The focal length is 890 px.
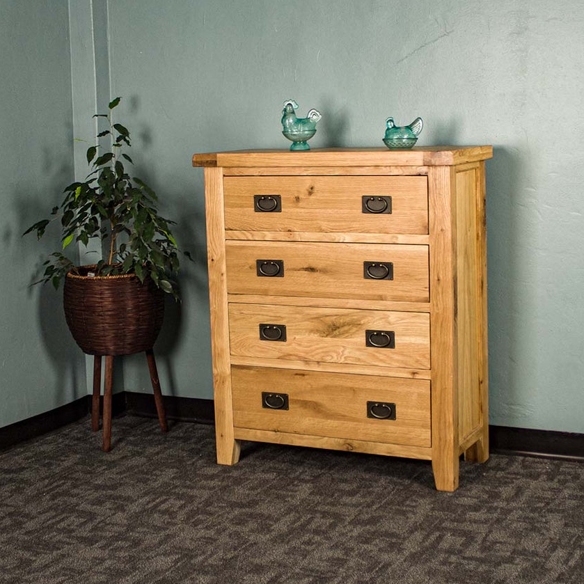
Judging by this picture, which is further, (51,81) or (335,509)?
(51,81)

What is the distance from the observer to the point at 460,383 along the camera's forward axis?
9.19 ft

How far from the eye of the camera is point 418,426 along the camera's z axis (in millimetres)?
2751

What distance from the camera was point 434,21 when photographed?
9.82ft

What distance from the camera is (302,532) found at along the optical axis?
2.48 meters

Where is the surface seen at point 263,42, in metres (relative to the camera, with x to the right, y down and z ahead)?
(-0.10, -0.91, 3.25)

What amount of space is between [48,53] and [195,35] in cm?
57

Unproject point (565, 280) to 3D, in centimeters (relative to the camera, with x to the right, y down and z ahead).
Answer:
(91, -4, 296)

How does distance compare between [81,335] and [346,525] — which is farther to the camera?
[81,335]

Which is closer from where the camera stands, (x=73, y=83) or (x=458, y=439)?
(x=458, y=439)

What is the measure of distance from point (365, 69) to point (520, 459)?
145 cm

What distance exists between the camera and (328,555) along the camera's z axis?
2331 millimetres

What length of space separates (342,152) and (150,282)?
93 centimetres

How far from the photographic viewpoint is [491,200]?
9.85 feet

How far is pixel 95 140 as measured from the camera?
11.6 feet

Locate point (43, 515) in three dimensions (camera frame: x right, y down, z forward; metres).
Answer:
(-0.74, 0.67, 2.66)

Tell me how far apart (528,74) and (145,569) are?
193cm

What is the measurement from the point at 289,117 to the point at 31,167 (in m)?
1.08

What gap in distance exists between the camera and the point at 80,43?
350 centimetres

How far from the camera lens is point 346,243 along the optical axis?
276cm

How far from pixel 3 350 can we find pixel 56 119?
916mm
